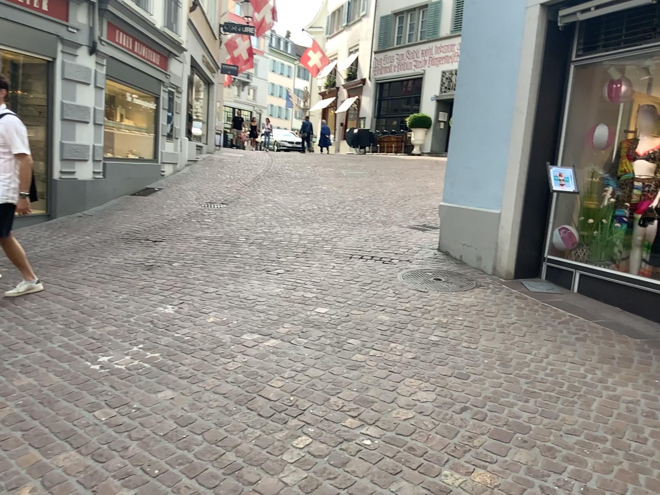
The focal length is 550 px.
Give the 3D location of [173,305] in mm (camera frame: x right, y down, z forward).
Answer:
(-1266, 469, 4467)

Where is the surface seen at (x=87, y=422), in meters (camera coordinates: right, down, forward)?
(-1.17, 0.84, 2.66)

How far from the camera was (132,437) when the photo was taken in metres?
2.51

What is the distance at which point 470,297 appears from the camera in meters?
4.85

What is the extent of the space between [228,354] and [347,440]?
124 centimetres

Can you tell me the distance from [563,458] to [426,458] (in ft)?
1.96

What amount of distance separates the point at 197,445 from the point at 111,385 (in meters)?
0.87

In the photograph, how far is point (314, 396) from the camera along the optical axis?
2920 mm

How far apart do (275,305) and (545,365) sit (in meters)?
2.08

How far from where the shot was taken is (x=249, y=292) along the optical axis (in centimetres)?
480

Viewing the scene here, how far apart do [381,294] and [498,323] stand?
1041 millimetres

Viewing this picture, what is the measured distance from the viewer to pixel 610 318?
4.50m

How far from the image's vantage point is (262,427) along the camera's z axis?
2.60 m

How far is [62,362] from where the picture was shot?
3374mm

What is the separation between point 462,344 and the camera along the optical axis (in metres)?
3.73

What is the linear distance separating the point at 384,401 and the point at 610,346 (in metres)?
1.88

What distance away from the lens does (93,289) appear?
488 cm

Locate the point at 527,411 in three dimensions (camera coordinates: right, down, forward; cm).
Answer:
(100, 83, 280)
